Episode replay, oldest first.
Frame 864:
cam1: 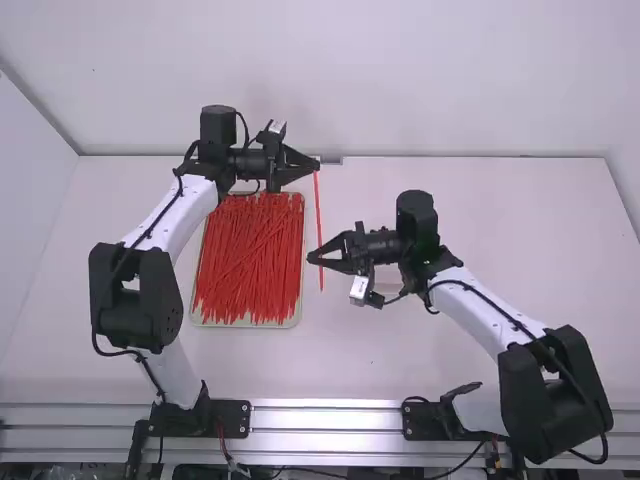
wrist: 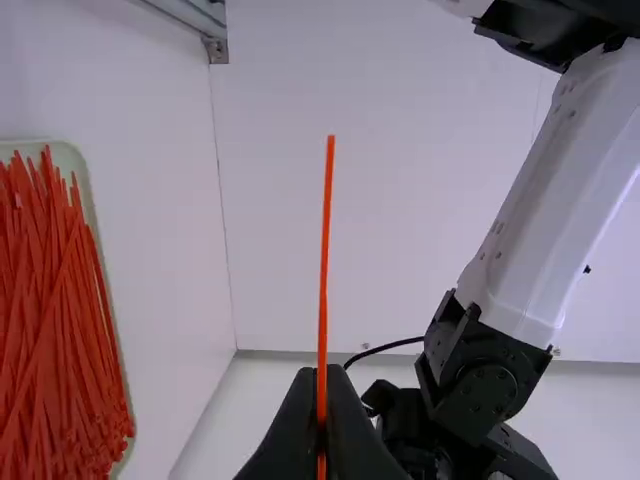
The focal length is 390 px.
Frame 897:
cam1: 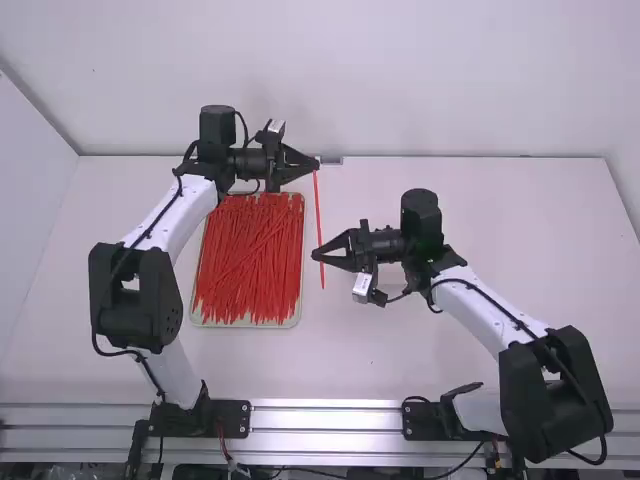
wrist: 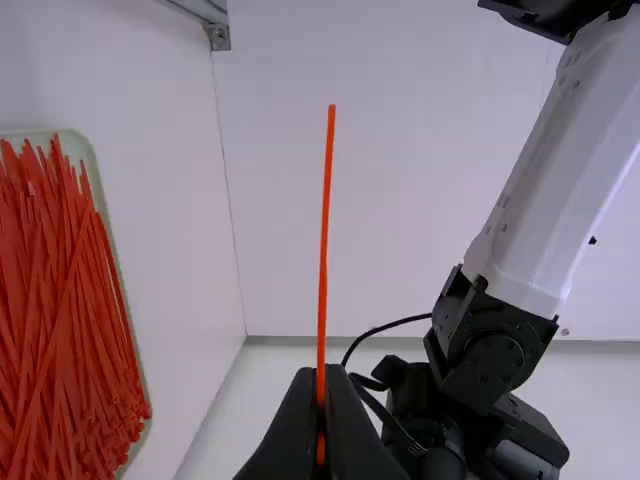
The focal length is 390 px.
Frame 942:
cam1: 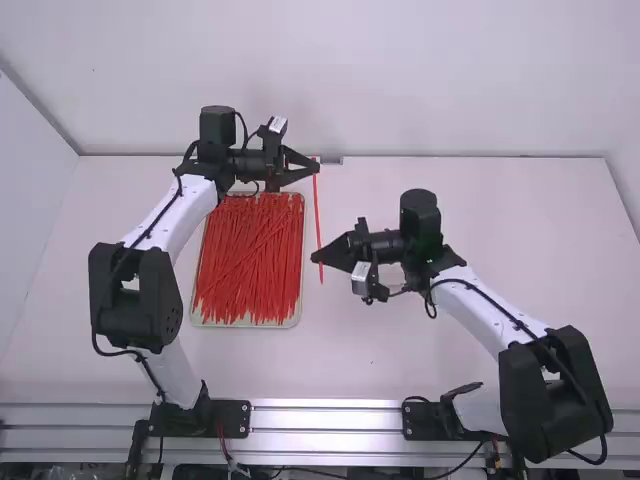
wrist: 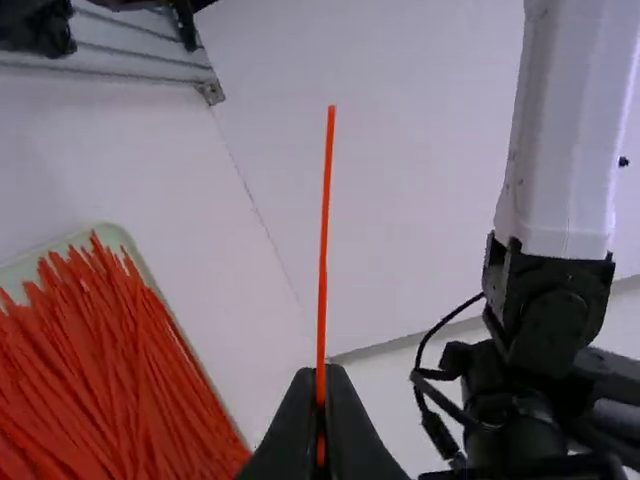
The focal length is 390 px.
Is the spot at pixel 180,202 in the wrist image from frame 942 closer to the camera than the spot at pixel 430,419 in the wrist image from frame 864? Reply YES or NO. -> NO
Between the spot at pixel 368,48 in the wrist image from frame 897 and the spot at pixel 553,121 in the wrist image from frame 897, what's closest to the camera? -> the spot at pixel 553,121 in the wrist image from frame 897
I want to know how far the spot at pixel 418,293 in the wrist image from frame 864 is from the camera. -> 32.9 inches
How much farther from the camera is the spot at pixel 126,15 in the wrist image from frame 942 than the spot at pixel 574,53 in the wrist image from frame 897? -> 10.1 inches
